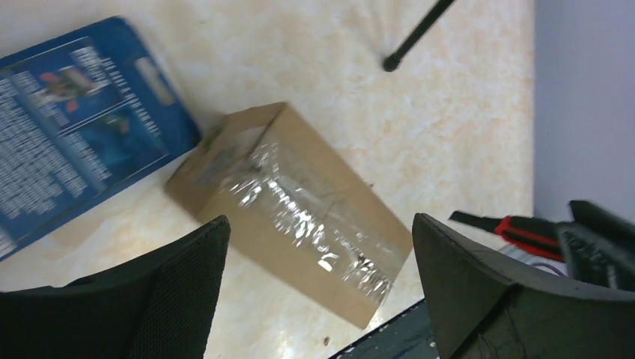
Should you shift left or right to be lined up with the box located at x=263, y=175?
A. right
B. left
B.

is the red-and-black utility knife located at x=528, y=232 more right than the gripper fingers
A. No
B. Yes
B.

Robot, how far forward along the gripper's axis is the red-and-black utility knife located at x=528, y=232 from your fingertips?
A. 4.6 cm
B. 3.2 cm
A.

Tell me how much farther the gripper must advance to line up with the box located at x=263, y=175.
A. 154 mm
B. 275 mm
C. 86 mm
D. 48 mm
D.

